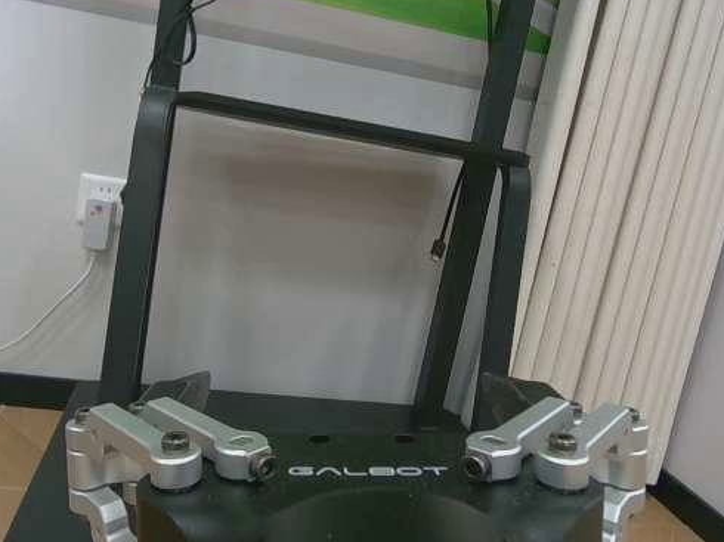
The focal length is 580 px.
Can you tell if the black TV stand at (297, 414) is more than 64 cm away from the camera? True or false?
True

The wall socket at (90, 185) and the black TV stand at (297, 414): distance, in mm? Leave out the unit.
523

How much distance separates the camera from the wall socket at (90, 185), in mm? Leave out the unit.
918

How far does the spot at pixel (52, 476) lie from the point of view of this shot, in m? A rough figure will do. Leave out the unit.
0.70

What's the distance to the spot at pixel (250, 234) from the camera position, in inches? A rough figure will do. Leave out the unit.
39

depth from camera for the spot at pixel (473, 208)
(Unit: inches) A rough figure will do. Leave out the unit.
38

